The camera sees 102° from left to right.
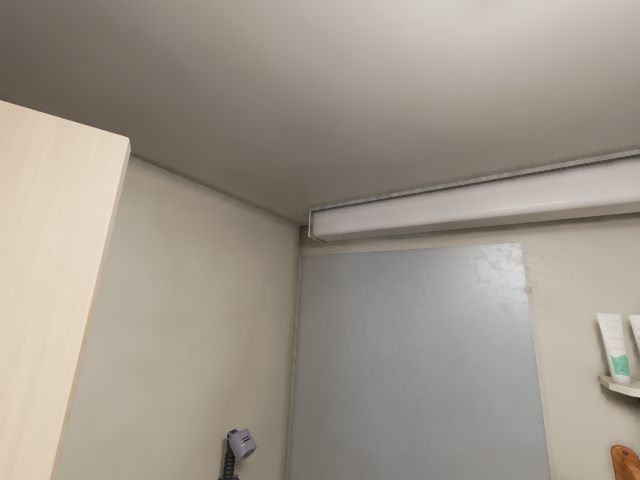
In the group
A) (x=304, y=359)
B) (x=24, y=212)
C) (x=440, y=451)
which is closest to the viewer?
(x=24, y=212)

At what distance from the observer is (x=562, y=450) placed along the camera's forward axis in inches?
28.22

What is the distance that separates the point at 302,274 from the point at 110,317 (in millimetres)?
792

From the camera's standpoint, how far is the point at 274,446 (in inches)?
44.21

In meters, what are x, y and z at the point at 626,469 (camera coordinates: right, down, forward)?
(0.742, 0.556, 0.627)

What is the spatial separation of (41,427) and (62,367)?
0.190 ft

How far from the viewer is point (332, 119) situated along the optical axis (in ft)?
1.84

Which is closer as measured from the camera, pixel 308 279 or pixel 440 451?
pixel 440 451

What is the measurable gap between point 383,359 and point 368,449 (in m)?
0.33

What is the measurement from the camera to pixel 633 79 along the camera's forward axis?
0.43m

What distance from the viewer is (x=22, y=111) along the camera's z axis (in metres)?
0.30

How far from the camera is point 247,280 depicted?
3.523 ft

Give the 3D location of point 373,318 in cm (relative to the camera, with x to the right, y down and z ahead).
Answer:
(22.3, 32.7, 107.7)

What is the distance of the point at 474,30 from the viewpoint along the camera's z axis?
0.37 meters

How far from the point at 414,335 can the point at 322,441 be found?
605mm

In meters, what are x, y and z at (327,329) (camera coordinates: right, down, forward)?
(0.034, 0.409, 1.182)

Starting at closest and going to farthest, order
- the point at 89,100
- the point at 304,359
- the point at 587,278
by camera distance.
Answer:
1. the point at 89,100
2. the point at 587,278
3. the point at 304,359

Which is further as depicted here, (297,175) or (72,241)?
(297,175)

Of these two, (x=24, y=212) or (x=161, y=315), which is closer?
(x=24, y=212)

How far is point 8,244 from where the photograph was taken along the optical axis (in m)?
0.28

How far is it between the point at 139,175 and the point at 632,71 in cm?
109.7

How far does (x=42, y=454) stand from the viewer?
26.9 cm

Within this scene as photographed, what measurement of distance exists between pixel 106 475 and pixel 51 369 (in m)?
0.63
